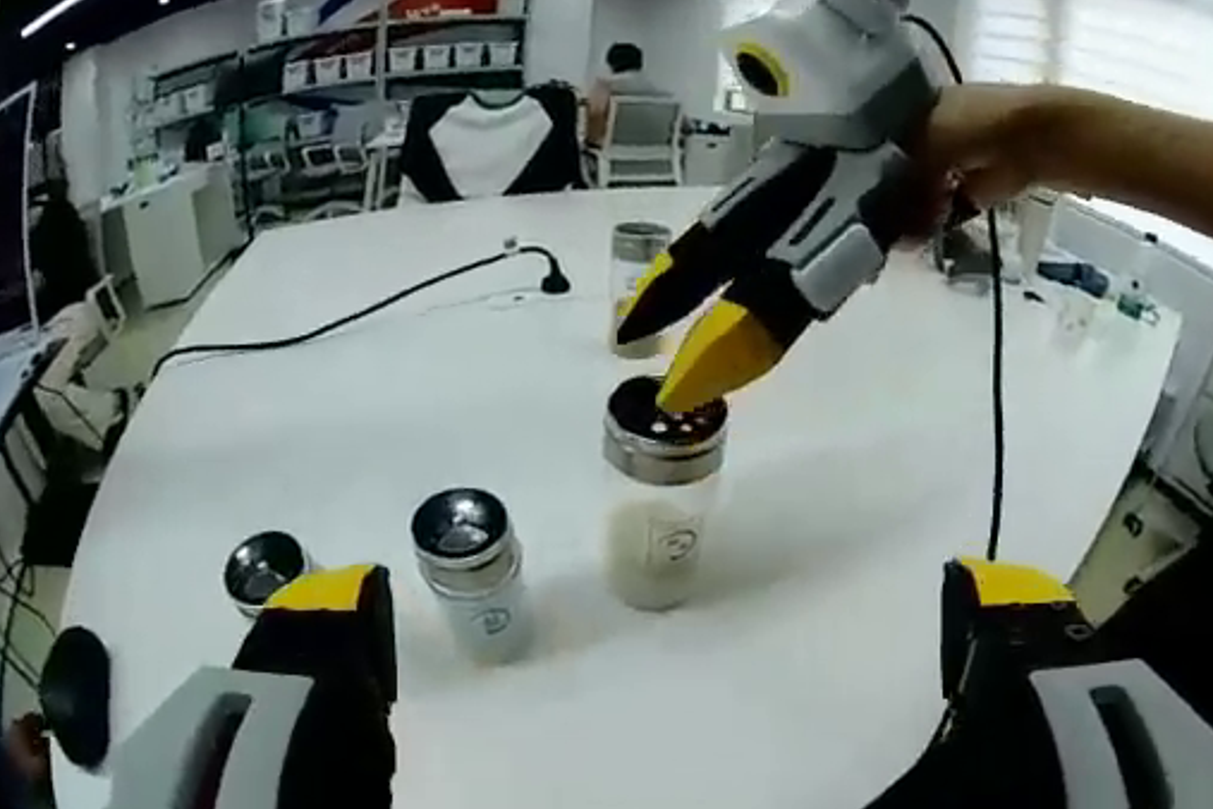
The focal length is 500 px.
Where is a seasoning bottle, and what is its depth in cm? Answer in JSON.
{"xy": [663, 455], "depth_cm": 19.7}
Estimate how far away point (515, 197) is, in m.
1.09
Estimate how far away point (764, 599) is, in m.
0.26
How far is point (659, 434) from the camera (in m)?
0.20
